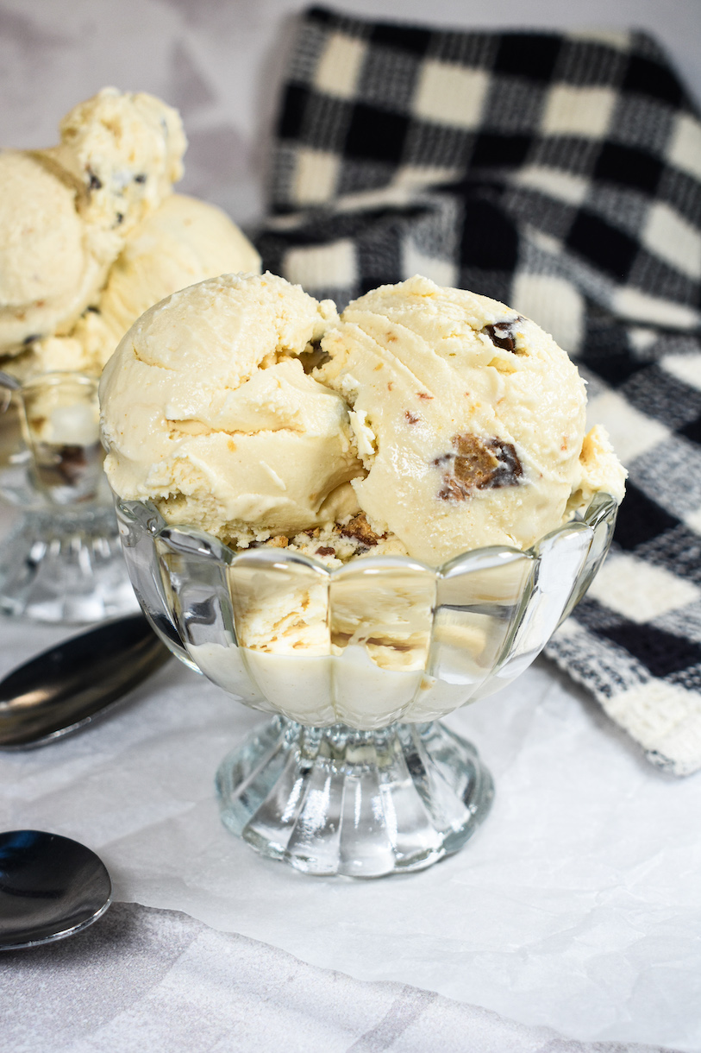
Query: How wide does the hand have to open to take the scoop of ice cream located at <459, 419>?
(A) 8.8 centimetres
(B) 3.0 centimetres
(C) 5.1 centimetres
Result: (C) 5.1 centimetres
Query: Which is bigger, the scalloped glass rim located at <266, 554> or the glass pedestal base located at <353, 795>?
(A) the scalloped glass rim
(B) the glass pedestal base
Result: (A) the scalloped glass rim
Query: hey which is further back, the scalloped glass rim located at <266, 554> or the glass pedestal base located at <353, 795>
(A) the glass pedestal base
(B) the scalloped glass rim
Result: (A) the glass pedestal base
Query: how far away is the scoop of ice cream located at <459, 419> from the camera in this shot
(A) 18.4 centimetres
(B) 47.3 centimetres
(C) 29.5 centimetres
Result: (C) 29.5 centimetres
